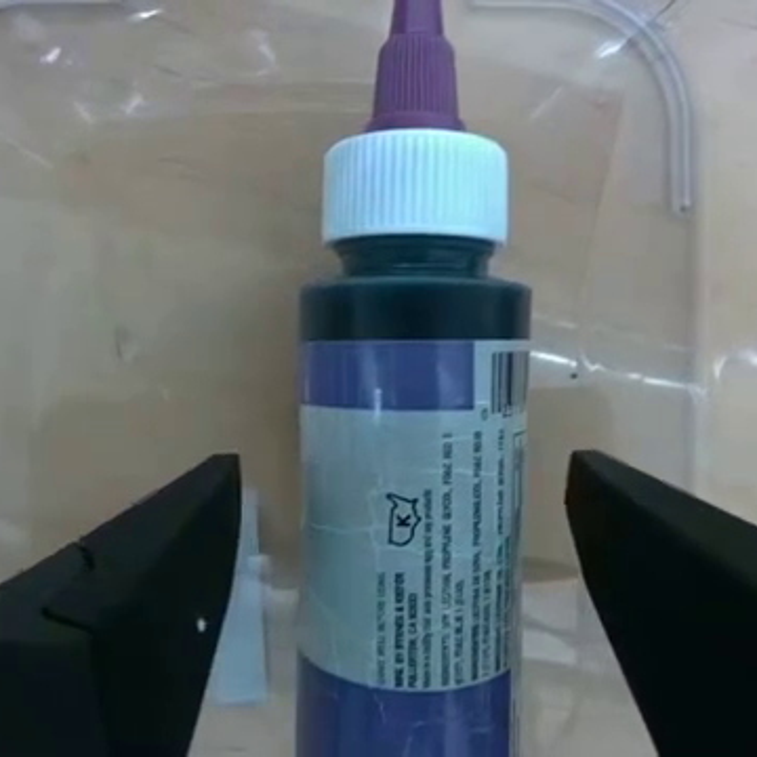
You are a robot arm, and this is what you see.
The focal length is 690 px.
Q1. sideways offset the dark purple squeeze bottle near (411, 474) vs gripper
A1. 3 mm to the left.

Q2. In the eye-in-hand camera, how far vertically is the dark purple squeeze bottle near (411, 474) from the gripper's approach line?
A2. 12 mm up.

